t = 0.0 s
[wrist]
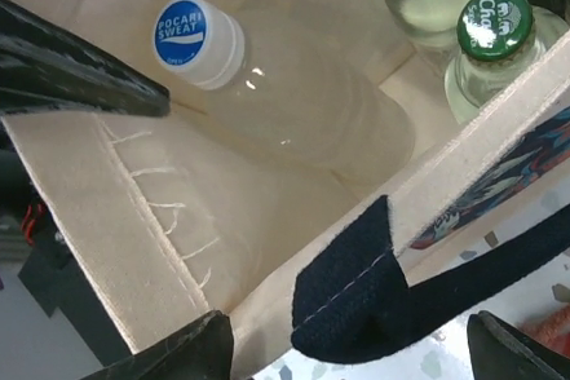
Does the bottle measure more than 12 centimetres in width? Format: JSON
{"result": false}
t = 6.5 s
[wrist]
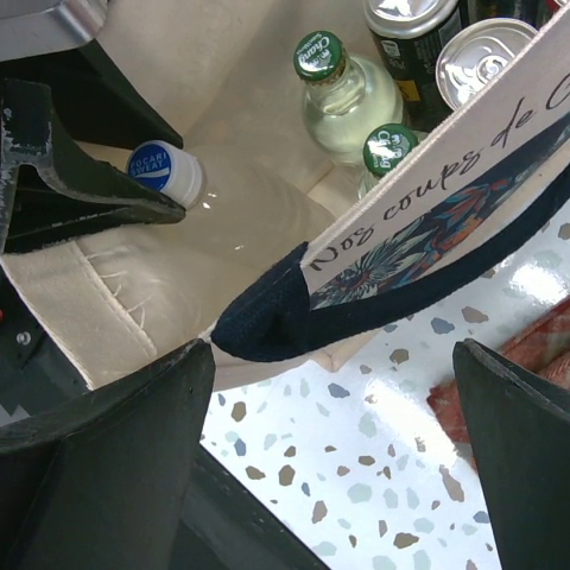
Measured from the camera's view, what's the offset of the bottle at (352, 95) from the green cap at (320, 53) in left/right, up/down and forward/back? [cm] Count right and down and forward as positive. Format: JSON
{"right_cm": 1.7, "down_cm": 1.2, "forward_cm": 2.4}
